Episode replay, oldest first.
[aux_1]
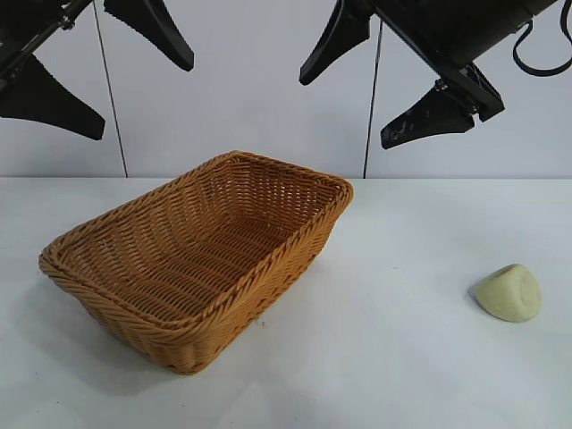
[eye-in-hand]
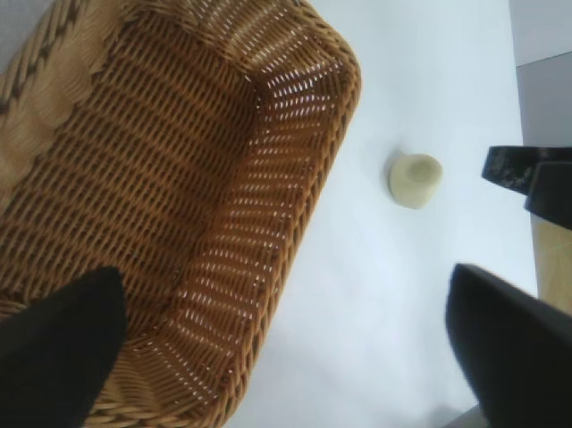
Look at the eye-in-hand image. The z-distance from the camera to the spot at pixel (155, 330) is 32.4 centimetres.
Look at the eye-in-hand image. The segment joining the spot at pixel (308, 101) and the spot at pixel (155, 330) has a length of 20.1 centimetres.
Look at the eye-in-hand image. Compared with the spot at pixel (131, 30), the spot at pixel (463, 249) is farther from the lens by 25.4 centimetres.
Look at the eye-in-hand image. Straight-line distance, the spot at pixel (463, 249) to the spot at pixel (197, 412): 41.8 centimetres.
